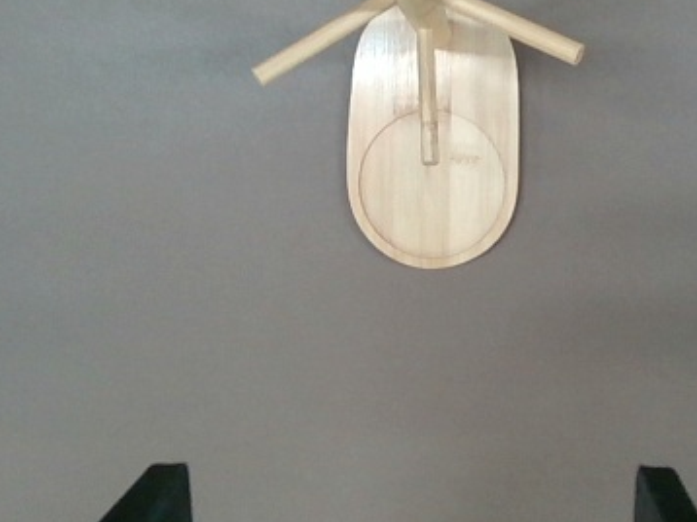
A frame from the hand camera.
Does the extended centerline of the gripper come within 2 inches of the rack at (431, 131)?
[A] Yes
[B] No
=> B
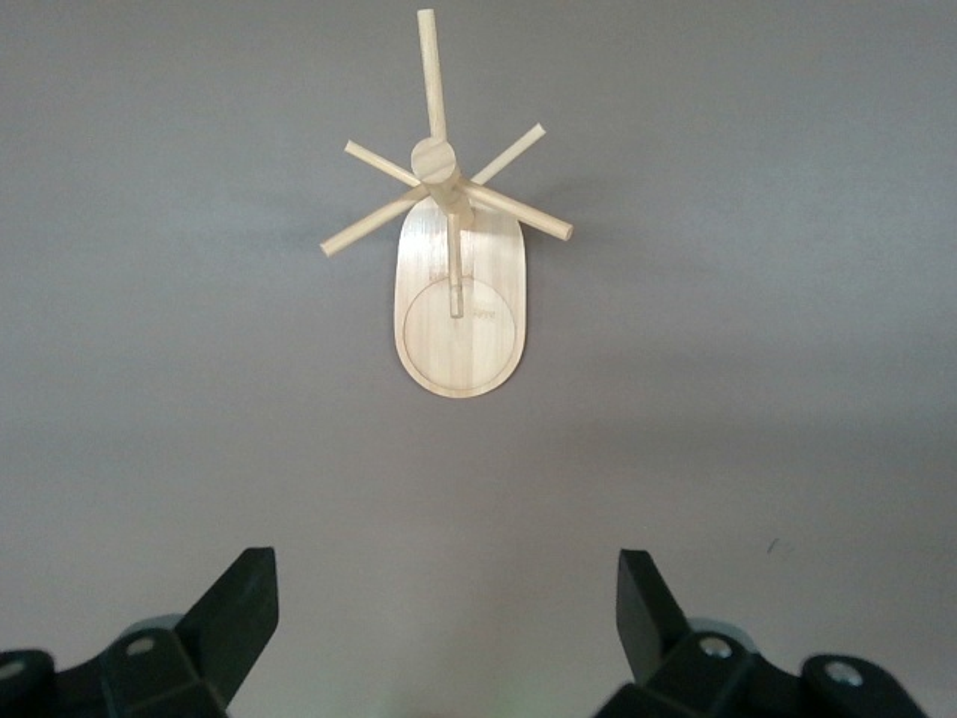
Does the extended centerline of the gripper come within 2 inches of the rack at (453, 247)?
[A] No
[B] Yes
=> A
